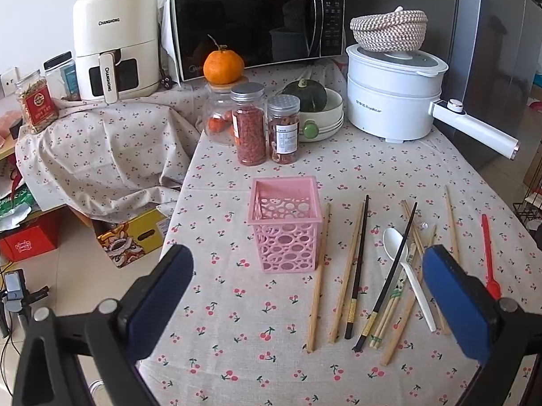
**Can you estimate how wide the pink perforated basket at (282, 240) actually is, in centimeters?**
7.1 centimeters

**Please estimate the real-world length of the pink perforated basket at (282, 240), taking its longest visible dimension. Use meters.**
0.119 meters

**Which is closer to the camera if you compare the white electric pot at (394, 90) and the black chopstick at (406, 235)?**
the black chopstick

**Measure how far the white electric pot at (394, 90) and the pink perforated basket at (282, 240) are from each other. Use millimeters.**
375 millimeters

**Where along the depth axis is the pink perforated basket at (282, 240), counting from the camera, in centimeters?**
29.7 centimeters

